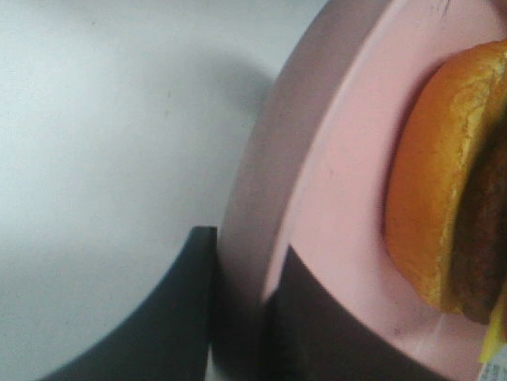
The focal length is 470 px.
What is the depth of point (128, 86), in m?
0.227
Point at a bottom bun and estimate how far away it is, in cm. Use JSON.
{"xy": [439, 184], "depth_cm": 14.4}
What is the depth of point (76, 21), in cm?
20.5
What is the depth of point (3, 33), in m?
0.185
